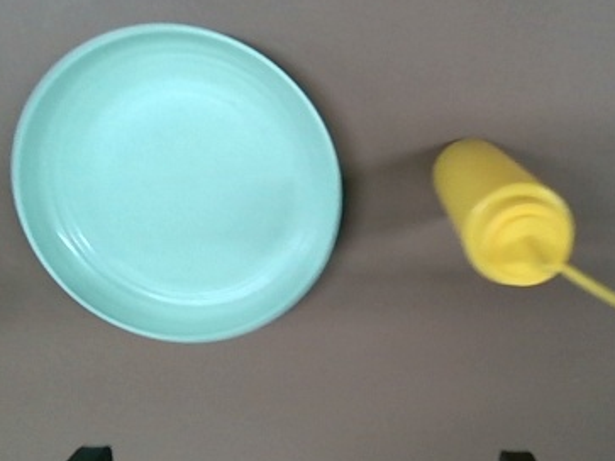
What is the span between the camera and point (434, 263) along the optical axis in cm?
44.0

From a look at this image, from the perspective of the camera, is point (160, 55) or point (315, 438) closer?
point (160, 55)

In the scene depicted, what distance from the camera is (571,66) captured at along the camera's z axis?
39.5 centimetres

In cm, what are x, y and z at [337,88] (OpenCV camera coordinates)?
(1.9, -8.8, 40.9)

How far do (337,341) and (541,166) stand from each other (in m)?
0.18

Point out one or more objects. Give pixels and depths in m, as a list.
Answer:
- bottle (502,216): 0.276 m

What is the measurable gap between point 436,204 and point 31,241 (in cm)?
25.7

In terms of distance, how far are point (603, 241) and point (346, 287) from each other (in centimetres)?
17.7

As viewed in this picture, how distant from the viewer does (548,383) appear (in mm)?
463

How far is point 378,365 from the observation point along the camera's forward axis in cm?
46.5

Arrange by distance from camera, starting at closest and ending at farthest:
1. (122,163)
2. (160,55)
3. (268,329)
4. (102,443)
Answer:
(160,55), (122,163), (268,329), (102,443)

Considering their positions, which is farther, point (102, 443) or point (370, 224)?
point (102, 443)

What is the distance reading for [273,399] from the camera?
478mm

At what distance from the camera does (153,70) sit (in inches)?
15.88

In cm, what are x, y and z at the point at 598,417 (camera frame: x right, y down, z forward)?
(21.5, 13.9, 46.9)

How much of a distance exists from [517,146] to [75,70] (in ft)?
0.90

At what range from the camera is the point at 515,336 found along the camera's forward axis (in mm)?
453

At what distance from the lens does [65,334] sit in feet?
1.54
